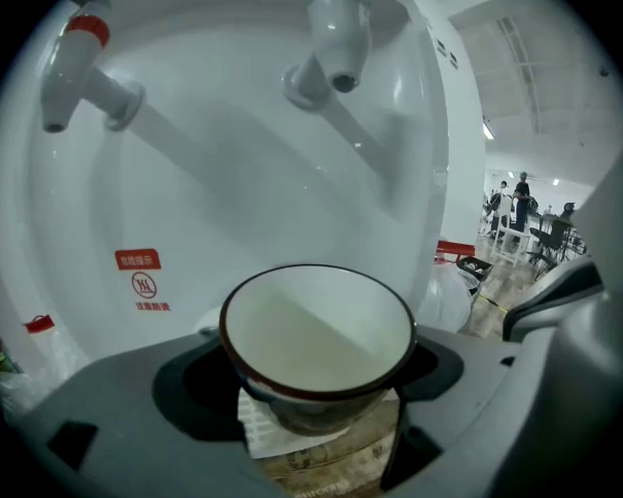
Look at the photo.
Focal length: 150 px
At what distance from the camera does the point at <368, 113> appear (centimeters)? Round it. Seen from the camera, the point at <368, 113> lies at a depth of 6 centimeters.
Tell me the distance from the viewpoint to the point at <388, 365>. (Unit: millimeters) In this image, the depth of the point at <388, 365> is roughly 58 millimeters.
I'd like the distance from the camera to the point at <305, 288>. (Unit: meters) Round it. From where the picture was taken, the point at <305, 288> is about 0.10 meters away.
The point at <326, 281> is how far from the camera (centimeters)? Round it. The point at <326, 281> lies at roughly 10 centimeters from the camera.
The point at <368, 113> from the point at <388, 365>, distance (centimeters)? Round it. Between the point at <368, 113> and the point at <388, 365>, the distance is 13 centimeters.
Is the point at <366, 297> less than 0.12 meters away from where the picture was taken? yes
